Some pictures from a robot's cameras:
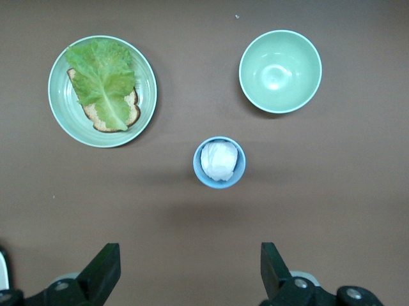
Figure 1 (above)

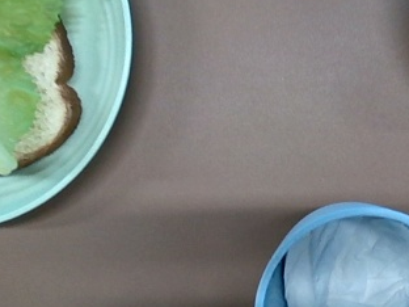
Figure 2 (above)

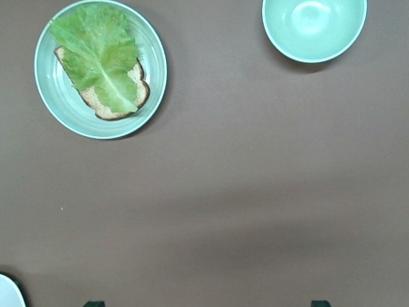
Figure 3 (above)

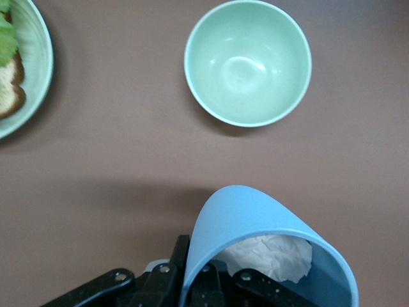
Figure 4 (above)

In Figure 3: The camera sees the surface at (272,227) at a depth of 55 centimeters.
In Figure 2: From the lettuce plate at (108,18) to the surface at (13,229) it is 13 centimeters.
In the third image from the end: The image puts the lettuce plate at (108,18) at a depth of 29 centimeters.
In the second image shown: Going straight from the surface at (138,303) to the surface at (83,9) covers 17 centimeters.
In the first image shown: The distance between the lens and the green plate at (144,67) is 45 centimeters.
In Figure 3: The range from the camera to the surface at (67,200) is 59 centimeters.
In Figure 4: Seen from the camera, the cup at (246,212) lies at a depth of 13 centimeters.
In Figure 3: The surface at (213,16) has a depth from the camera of 53 centimeters.
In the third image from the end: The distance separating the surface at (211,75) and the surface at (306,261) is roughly 12 centimeters.
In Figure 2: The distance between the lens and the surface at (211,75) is 29 centimeters.
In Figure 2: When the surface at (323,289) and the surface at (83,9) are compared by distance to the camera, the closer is the surface at (323,289).
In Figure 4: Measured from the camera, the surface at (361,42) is 32 centimeters away.
